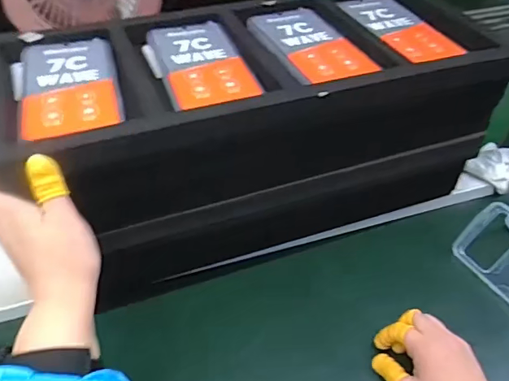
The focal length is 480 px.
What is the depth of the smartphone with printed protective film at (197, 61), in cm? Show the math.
Edge pixels: (148, 33), (263, 92)
True size ≈ 12.3 cm
Size in pixels = √((263 - 148)² + (92 - 33)²) = 129 px
Depth = focal length · true size / size in pixels = 480 · 12.3 / 129 = 45.8 cm
